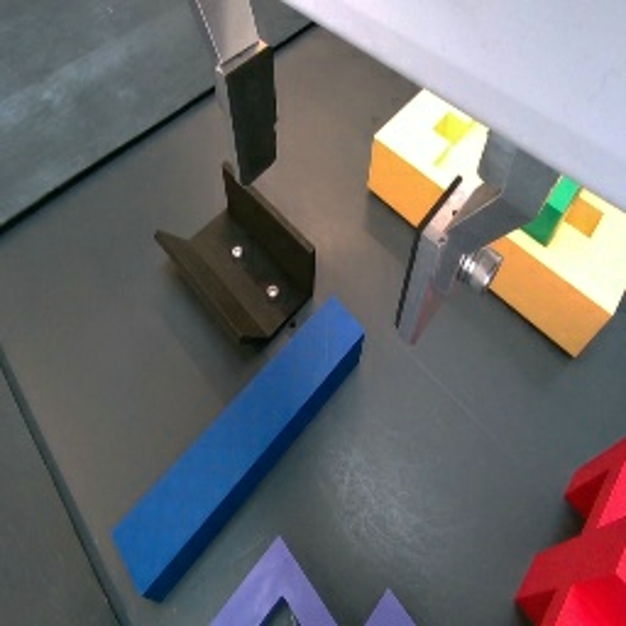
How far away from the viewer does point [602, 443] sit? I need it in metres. Roughly 0.300 metres
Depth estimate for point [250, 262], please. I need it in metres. Roughly 0.368 metres
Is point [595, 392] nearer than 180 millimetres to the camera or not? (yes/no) No
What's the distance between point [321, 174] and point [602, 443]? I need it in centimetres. Roughly 32.1 centimetres
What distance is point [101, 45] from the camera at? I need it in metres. Roughly 0.432 metres
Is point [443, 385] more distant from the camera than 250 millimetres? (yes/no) Yes
